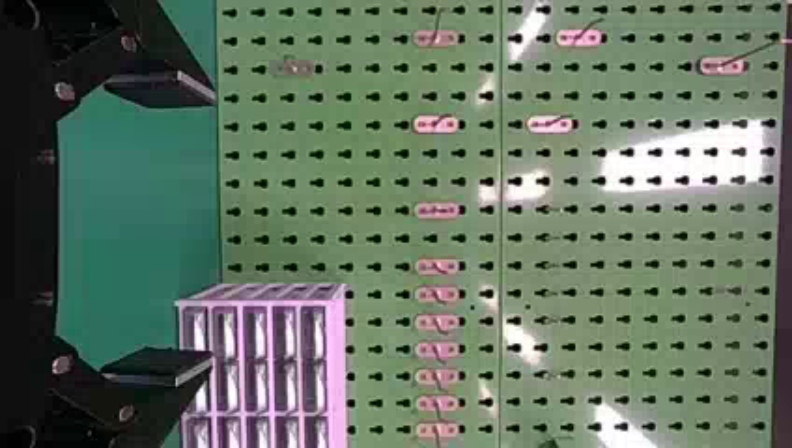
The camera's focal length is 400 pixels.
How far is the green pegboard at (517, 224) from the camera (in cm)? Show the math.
Actual size ≈ 98.3 cm
Opposite edges: (223, 224), (776, 224)
Size in the image = 776 − 223 = 553 px
Distance from the camera = focal length × actual size / size in the image = 400 × 98.3 / 553 = 71.1 cm
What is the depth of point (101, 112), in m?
0.43
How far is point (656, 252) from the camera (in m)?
0.71
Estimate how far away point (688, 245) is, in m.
0.71
